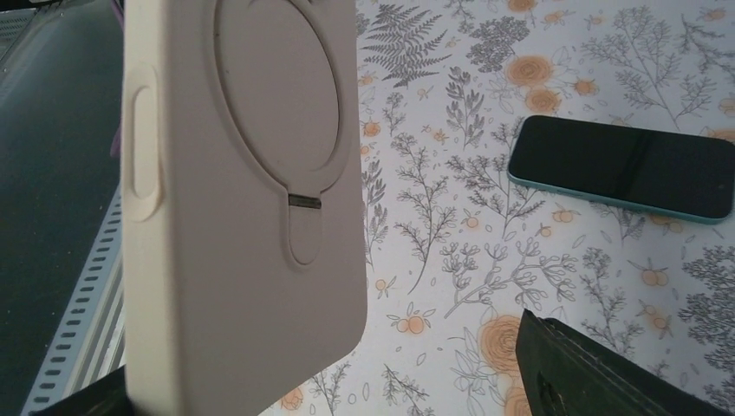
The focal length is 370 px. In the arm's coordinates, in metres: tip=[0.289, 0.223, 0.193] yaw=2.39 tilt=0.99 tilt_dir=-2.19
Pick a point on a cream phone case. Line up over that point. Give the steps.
Cream phone case: pixel (243, 244)
Where the gripper would land: (435, 399)
Gap right in the image: about -0.019 m
Gap up in the image: about 0.012 m
Image right, in the arm's axes = (cos(yaw), sin(yaw)) = (cos(2.39), sin(2.39)) = (-0.731, 0.683)
Image up, in the arm's axes = (-sin(yaw), cos(yaw)) = (-0.683, -0.731)
Move = gap right * image right + gap up * image up = -0.019 * (-0.731, 0.683) + 0.012 * (-0.683, -0.731) = (0.006, -0.022) m
Goal = tip + move = (0.289, 0.223) + (0.006, -0.022) = (0.295, 0.201) m
Distance to move = sqrt(0.006^2 + (-0.022)^2) = 0.023 m
Lined up to begin with (within 0.02 m)? 0.023 >= 0.02, so no
